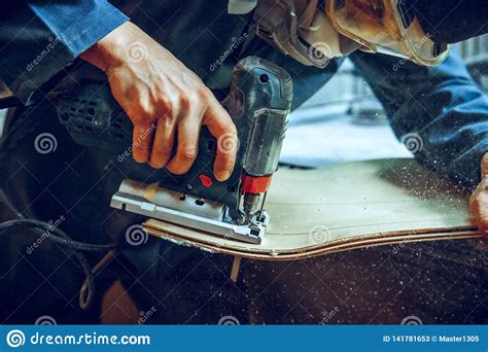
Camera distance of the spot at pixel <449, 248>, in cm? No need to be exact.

102cm

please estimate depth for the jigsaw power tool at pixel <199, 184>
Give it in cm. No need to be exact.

103cm

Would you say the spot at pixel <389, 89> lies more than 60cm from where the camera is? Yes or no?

yes

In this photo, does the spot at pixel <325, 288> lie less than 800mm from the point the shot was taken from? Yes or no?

no

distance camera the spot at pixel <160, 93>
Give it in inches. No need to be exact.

38in

